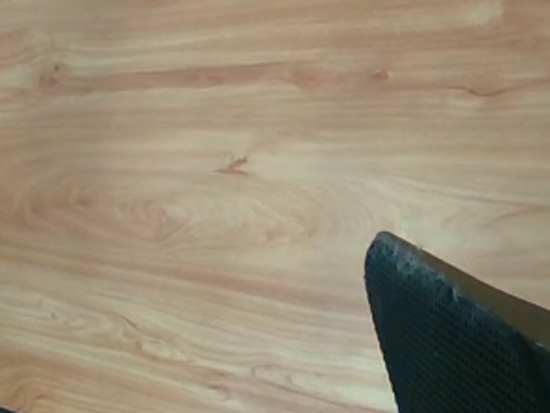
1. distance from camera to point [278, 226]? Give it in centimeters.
The estimated depth of point [278, 226] from the camera is 46.2 centimeters.
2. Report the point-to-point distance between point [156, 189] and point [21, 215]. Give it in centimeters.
A straight line from point [156, 189] to point [21, 215] would be 14.2 centimeters long.
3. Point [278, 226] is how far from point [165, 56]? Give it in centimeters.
The 3D distance between point [165, 56] and point [278, 226] comes to 15.5 centimeters.
